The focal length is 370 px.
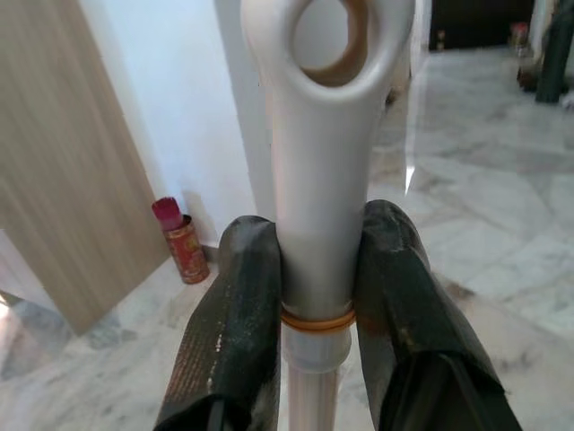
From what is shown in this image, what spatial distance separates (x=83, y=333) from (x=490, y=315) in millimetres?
1144

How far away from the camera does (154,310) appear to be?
1123 millimetres

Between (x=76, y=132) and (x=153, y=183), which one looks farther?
(x=153, y=183)

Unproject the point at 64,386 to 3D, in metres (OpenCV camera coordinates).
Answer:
(-0.584, 0.444, 0.935)

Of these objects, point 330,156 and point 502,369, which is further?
point 502,369

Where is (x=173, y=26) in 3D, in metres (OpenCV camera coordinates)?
(-0.273, -0.435, 0.845)

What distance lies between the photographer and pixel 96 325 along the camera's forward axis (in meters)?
1.104

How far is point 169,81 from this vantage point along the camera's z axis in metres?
0.929

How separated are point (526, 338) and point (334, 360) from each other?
993 millimetres

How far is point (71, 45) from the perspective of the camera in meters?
0.923

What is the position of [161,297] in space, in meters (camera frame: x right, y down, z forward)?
(-0.412, 0.267, 1.167)

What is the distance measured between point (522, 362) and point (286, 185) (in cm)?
100.2

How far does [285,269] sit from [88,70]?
1108 mm

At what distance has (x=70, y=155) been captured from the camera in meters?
0.964

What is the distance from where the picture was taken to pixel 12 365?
1016 millimetres

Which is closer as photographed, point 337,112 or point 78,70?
point 337,112

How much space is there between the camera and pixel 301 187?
7.4cm

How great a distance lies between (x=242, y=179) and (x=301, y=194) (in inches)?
36.61

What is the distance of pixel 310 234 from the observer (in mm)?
79

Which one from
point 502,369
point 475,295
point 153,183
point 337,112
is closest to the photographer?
point 337,112

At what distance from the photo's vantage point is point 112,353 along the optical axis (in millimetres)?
1003

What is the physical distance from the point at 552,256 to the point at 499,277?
7.85 inches

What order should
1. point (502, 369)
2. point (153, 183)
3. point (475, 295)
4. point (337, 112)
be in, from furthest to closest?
point (153, 183)
point (475, 295)
point (502, 369)
point (337, 112)
